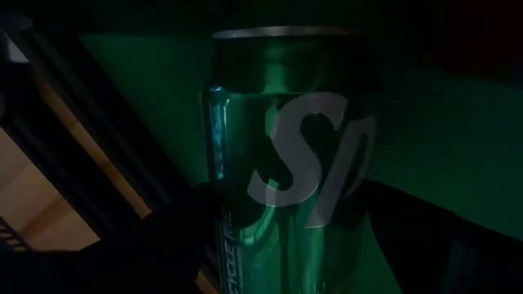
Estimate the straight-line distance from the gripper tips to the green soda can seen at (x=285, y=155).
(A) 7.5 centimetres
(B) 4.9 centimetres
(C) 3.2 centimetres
C

